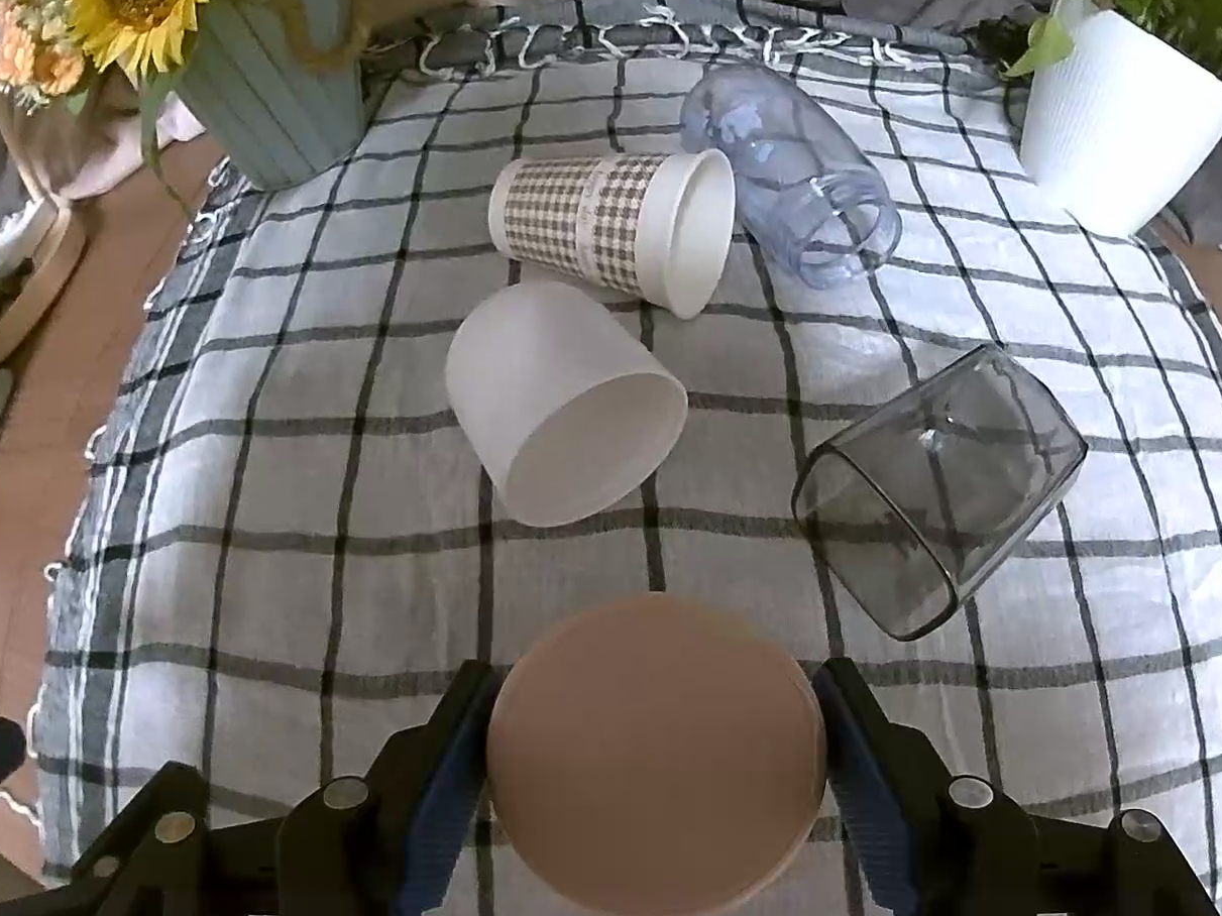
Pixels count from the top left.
Query: Which of the white cup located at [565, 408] or the sunflower vase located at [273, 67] would a wiper moving upward from the image's bottom border reach sooner?
Result: the white cup
Query: False or true: from the camera, it is false that the white cup is left of the sunflower vase?
Result: true
Query: If you stood where the camera is, facing the same way, which way, right or left, would you turn your head to look straight at the checked cloth located at [291, 544]?
Result: left
Query: In a Ken Burns effect going from the sunflower vase to the white cup, does the view drift right or left?
Result: right
